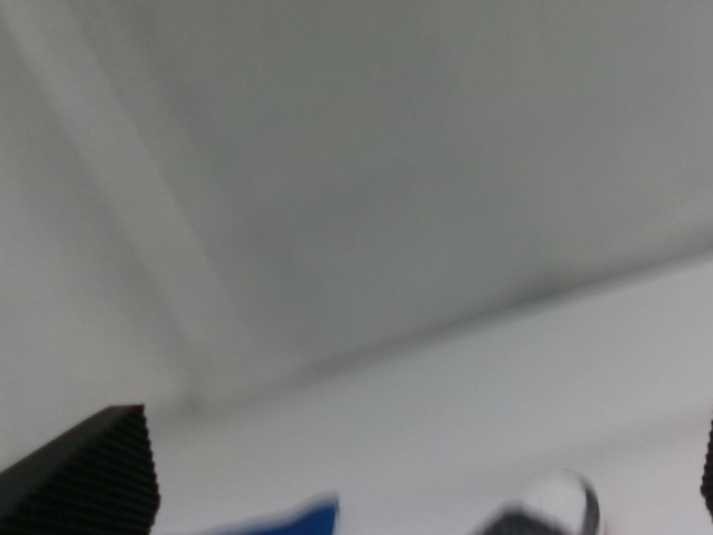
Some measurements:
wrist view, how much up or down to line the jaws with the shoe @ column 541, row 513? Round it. 0.17 m down relative to the gripper axis.
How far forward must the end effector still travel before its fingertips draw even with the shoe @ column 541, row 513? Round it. Around 0.19 m forward.
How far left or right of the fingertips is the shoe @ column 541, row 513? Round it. 0.06 m to the right to line up with the shoe @ column 541, row 513.
